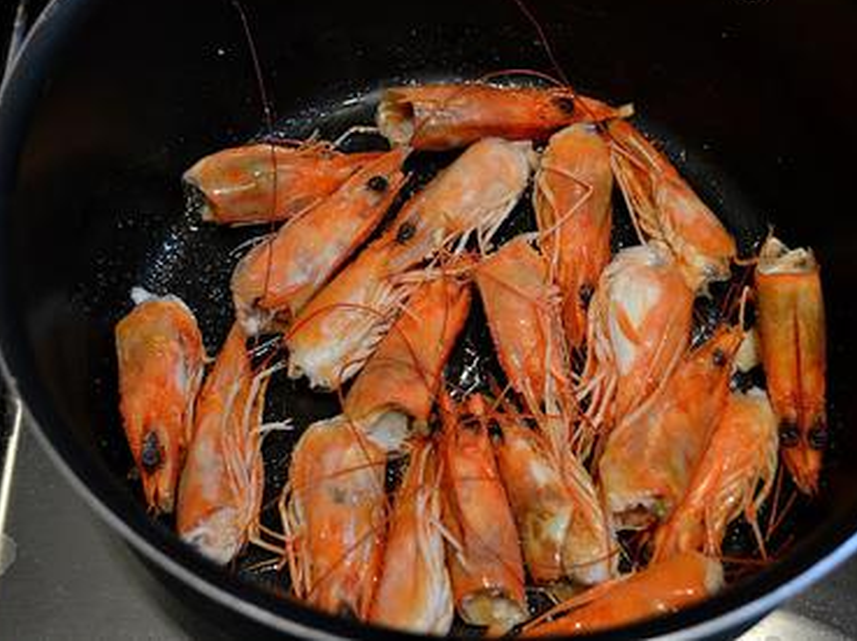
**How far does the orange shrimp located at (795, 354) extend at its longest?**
Probably 0.064 metres.

